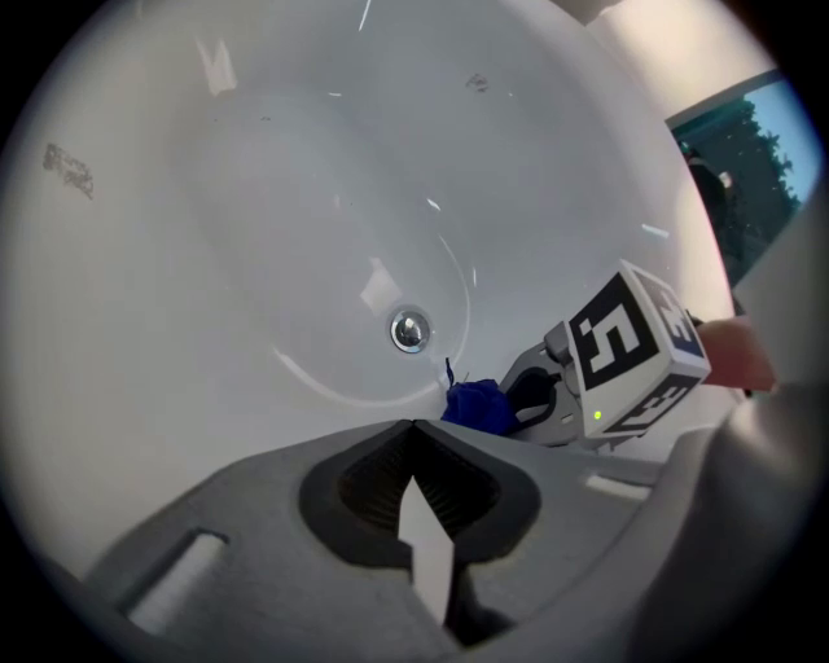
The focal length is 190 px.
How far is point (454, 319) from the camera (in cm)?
33.6
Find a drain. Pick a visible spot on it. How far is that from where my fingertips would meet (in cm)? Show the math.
Where the fingertips would meet: pixel (428, 418), depth ≈ 11.0 cm
Drain: pixel (409, 325), depth ≈ 31.2 cm
Ahead = object depth − fingertip depth = 31.2 − 11.0 = 20.2 cm
Right of the fingertips ≈ -1.5 cm
Down from the fingertips ≈ -5.9 cm
Distance = √(ahead² + right² + down²) = √(20.2² + (-1.5)² + (-5.9)²) = 21.1 cm
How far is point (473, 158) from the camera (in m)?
0.26
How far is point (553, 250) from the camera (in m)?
0.28
